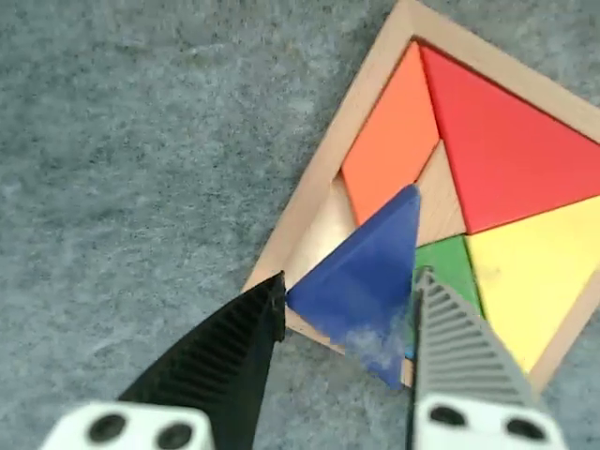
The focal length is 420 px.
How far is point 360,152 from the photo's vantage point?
0.146 metres

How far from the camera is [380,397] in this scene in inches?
6.63

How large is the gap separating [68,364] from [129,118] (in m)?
0.095

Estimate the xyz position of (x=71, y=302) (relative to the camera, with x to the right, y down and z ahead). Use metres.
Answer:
(-0.085, 0.029, 0.158)

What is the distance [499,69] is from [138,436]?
149 millimetres

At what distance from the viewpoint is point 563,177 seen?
150mm

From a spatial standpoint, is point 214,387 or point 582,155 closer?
point 214,387

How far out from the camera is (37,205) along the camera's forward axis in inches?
6.01

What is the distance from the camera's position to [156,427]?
0.234ft

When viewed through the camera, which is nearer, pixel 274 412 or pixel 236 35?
pixel 236 35

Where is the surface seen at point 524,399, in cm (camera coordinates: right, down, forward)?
(4.1, 3.2, 7.7)

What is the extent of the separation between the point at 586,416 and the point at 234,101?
0.613 feet

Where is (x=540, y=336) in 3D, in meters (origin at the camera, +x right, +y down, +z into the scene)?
(0.089, 0.041, 0.157)

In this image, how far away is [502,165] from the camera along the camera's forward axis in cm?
14.8

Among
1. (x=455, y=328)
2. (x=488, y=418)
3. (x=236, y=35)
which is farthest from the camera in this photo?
(x=236, y=35)

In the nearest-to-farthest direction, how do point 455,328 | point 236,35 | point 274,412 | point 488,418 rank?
1. point 488,418
2. point 455,328
3. point 236,35
4. point 274,412

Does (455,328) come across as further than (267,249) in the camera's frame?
No

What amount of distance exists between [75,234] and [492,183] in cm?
15.0

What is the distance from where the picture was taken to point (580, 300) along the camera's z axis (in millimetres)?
157

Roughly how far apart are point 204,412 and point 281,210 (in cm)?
8.7

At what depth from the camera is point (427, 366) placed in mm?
87

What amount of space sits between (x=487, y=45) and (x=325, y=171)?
2.73 inches

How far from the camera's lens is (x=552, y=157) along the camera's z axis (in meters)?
0.149
